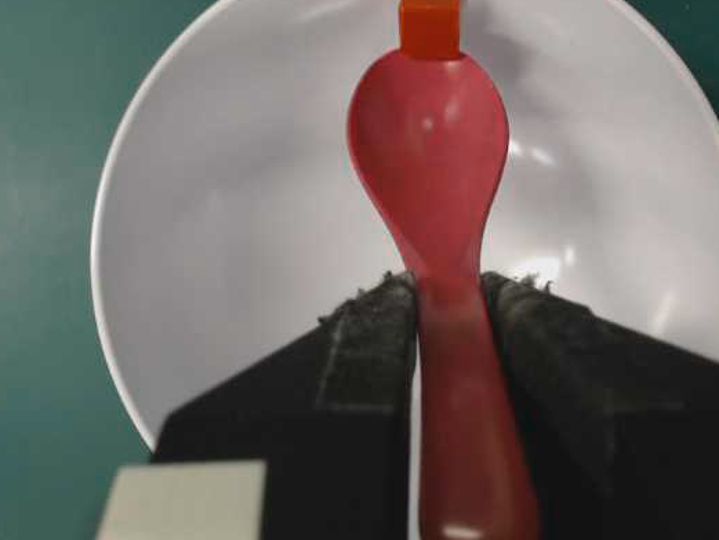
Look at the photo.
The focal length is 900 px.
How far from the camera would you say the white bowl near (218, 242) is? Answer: 24.5 cm
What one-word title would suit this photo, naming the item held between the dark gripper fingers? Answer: Spoon
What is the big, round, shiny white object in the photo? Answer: It is a white bowl.
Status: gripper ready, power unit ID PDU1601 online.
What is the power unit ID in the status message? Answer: PDU1601
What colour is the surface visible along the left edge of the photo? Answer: The surface is dark green.
